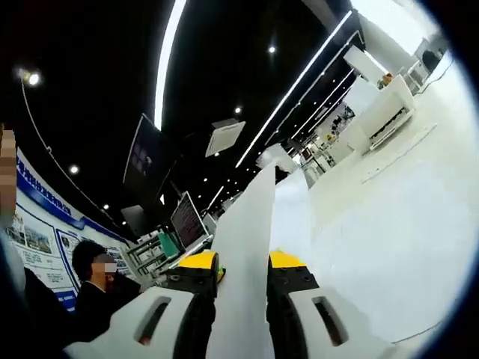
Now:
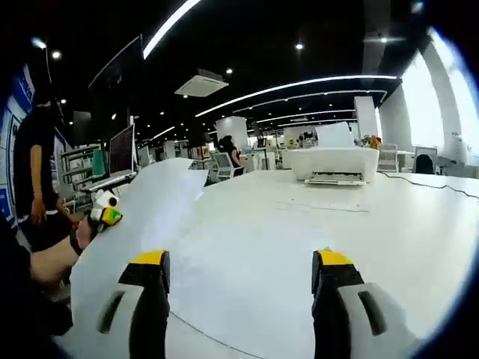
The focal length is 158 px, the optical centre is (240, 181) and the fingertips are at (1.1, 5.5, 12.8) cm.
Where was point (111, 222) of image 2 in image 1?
[219, 278]
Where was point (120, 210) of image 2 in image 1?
[221, 265]
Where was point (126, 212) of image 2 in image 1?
[228, 266]
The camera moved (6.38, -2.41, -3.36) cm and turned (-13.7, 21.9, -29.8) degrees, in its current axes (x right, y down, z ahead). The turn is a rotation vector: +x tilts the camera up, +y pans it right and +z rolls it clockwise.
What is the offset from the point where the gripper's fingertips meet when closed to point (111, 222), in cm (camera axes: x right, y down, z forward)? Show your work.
In image 1: (219, 278)
Lens distortion: too large to triangulate
Depth by eye: about 18.6 cm
Right of the camera: about -20.8 cm
Down from the camera: about 6.7 cm
Offset = (right, down, depth) - fingertips = (-20.8, 6.7, 18.6) - (1.1, 5.5, 12.8) = (-21.9, 1.2, 5.8) cm
If I closed now, would that point be between the fingertips? no
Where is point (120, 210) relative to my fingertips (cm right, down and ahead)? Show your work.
In image 1: (221, 265)
Lens distortion: significant, but it mostly cancels in the depth
Corrected for the turn = (221, 265) rotated by (13.7, -21.9, 29.8) degrees = (125, 195)
Disparity in y = 195 - 210 = -15 px
Pixels from centre = 195 - 181 = 14 px
Depth = (focal length * move down - pixels from centre * move ahead) / disparity = (158 * (-2.41) - 14 * (-3.36)) / (-15) = (-380.78 - (-47.04)) / (-15) = -333.74 / (-15) = 22.2 cm
Right of the camera: about -21.8 cm
Down from the camera: about 5.3 cm
Offset = (right, down, depth) - fingertips = (-21.8, 5.3, 22.2) - (1.1, 5.5, 12.8) = (-22.9, -0.2, 9.4) cm
If I closed now, would that point be between the fingertips? no
